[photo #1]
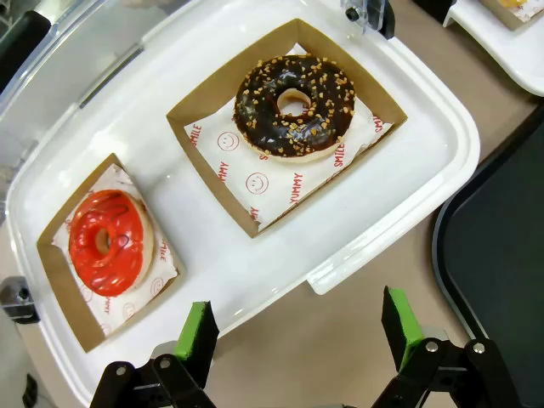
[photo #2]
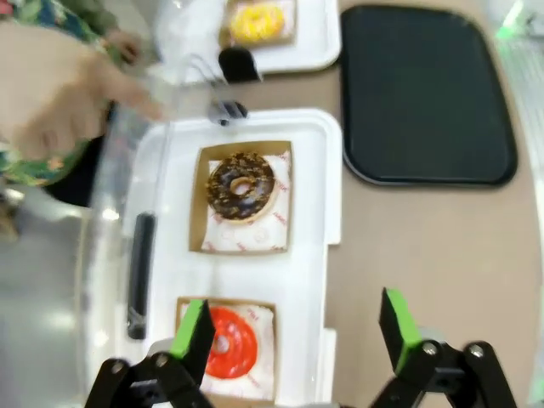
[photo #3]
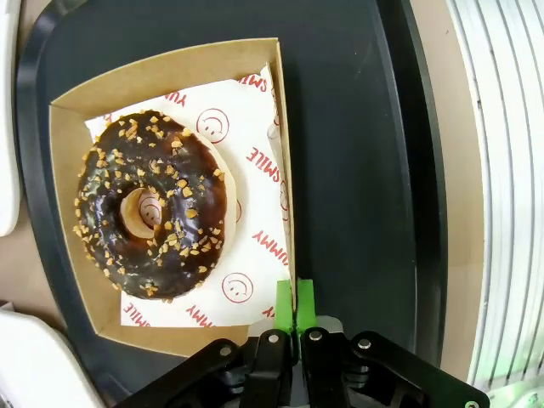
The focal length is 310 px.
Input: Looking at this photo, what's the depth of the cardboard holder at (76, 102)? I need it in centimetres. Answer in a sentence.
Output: In camera coordinates, the cardboard holder at (76, 102) has a depth of 13.9 centimetres.
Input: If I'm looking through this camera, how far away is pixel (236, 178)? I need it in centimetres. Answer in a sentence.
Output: Looking through the camera, pixel (236, 178) is about 15.1 centimetres away.
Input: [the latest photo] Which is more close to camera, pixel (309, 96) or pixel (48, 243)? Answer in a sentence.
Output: In the comparison between pixel (309, 96) and pixel (48, 243), the closer to the camera is pixel (309, 96).
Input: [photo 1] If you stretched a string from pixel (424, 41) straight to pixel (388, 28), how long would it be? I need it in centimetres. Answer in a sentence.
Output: From pixel (424, 41) to pixel (388, 28) it is 6.4 centimetres.
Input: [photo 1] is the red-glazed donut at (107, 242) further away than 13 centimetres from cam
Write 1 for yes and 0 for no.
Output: 1
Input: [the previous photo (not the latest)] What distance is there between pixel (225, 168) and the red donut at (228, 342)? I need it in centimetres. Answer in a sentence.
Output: Measured point to point, pixel (225, 168) and the red donut at (228, 342) are 22.0 centimetres apart.
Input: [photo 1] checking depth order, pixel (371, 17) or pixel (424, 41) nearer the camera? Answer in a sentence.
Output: Measured from the camera, the closer of pixel (371, 17) and pixel (424, 41) is pixel (371, 17).
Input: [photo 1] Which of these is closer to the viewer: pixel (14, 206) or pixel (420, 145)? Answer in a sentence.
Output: Weighing pixel (14, 206) against pixel (420, 145) for camera distance, the nearer is pixel (420, 145).
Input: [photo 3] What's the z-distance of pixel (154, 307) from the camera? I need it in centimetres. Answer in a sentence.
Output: From where the picture was taken, pixel (154, 307) is about 16.9 centimetres away.
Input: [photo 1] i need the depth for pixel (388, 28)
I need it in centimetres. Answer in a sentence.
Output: Measured from the camera, pixel (388, 28) is 20.5 centimetres away.
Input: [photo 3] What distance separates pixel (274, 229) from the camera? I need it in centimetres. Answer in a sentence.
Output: Judging by eye, pixel (274, 229) is 15.3 centimetres from the camera.
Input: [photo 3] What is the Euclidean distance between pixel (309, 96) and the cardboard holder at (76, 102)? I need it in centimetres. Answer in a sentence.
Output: From pixel (309, 96) to the cardboard holder at (76, 102) it is 12.6 centimetres.
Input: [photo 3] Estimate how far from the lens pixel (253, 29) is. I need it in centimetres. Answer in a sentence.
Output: Measured from the camera, pixel (253, 29) is 14.2 centimetres away.
